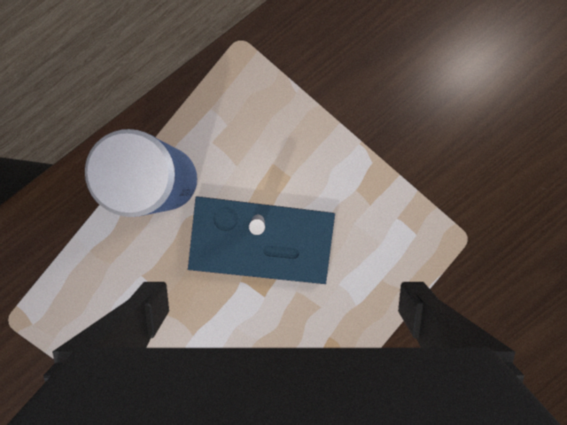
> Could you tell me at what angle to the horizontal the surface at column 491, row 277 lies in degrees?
about 0 degrees
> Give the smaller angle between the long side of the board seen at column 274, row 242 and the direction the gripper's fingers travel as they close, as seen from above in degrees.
about 7 degrees
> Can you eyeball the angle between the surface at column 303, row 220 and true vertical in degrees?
about 90 degrees
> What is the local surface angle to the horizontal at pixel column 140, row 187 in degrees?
about 0 degrees
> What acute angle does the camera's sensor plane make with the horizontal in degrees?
about 5 degrees
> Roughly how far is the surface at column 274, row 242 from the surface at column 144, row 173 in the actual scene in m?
about 0.16 m
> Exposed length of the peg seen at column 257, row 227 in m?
about 0.07 m
